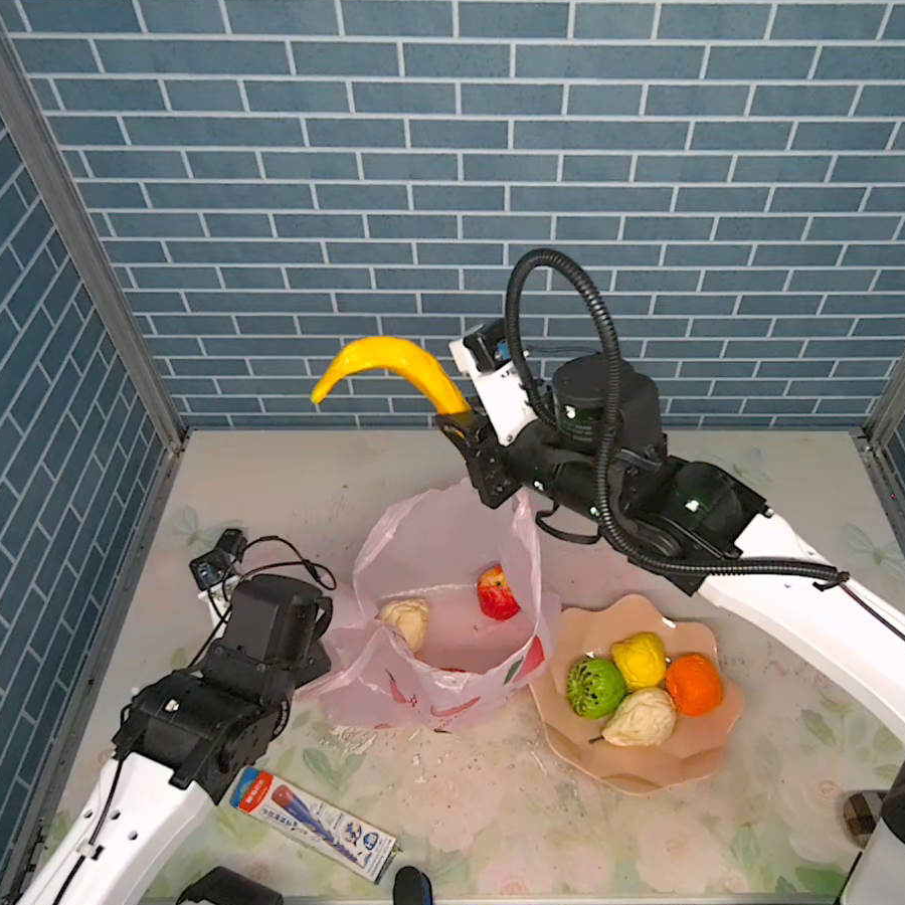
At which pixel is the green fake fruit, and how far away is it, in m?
(596, 689), 0.869 m
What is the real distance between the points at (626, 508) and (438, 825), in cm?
51.1
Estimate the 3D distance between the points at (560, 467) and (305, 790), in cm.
53.8
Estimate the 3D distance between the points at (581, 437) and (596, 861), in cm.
54.2
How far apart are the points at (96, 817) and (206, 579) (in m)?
0.219
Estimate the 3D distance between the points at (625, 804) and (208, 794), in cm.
51.7
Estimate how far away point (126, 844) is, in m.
0.451
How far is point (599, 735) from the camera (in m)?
0.885
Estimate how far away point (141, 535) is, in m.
1.160
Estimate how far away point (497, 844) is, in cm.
82.5
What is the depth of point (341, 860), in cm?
80.4
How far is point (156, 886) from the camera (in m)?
0.476
